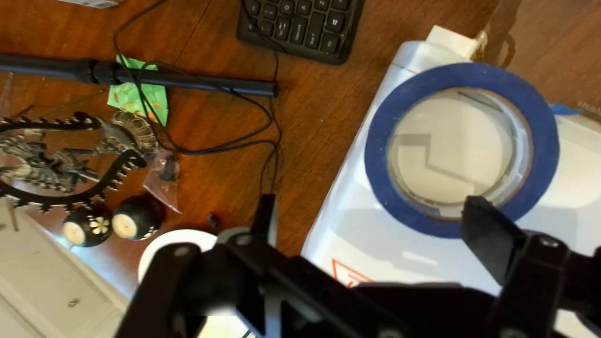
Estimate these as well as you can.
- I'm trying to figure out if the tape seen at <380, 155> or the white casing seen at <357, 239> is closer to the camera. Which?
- The tape.
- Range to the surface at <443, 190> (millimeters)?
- 241 millimeters.
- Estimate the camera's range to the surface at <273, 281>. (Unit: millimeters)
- 91 millimeters.
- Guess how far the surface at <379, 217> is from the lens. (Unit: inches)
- 10.3 inches.
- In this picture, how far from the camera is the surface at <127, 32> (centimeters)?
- 46.6 centimeters.
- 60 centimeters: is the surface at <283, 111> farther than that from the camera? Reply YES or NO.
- NO.
